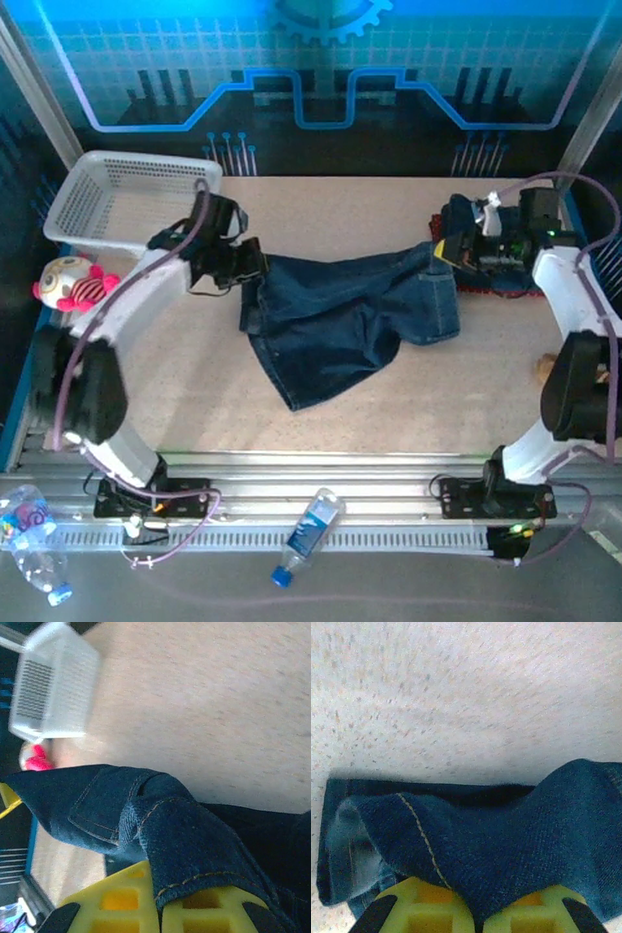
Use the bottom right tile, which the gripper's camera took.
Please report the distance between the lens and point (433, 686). About 0.241 meters from the camera.
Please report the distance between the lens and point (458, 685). About 0.252 meters from the camera.
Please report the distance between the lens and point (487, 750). About 0.269 meters from the camera.
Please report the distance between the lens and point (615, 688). About 0.362 meters from the camera.
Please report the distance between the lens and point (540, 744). About 0.301 meters from the camera.
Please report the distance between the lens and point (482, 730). About 0.265 meters from the camera.
